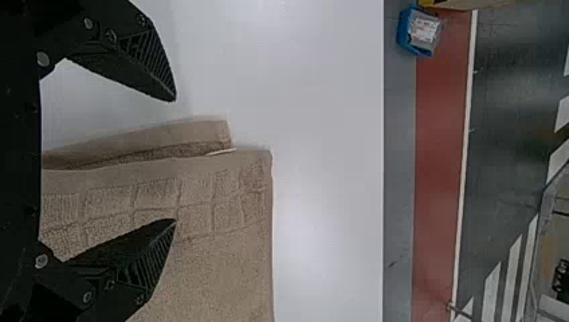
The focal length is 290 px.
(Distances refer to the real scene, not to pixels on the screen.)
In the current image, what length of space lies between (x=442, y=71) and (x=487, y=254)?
2.77 m

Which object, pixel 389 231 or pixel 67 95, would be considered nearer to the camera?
pixel 67 95

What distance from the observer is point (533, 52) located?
3.52 m

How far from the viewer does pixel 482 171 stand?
303.8 cm

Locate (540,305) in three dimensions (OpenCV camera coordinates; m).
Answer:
(5.019, 2.861, 5.671)

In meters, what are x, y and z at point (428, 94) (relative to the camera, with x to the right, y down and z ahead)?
(1.034, -0.469, 2.077)

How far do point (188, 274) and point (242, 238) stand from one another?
2.18 inches

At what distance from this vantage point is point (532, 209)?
15.997 feet

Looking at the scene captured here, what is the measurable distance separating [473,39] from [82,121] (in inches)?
116.57

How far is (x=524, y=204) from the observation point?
446.6cm

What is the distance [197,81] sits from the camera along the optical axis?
0.22m

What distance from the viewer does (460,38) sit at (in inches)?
88.84

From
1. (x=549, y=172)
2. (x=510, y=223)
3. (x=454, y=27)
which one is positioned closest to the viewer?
(x=454, y=27)

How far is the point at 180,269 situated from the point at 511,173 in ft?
15.35

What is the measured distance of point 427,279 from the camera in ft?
8.47

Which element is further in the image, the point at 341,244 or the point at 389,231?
the point at 389,231

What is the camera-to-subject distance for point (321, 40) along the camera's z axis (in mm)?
292

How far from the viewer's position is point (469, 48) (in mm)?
2378

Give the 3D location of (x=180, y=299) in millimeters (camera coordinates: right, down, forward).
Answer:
(-90, 121, 248)

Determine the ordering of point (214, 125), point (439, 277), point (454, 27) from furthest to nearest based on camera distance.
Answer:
1. point (439, 277)
2. point (454, 27)
3. point (214, 125)

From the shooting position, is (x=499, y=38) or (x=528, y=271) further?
(x=528, y=271)

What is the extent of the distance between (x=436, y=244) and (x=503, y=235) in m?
2.21

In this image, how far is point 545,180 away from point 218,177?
22.478 feet
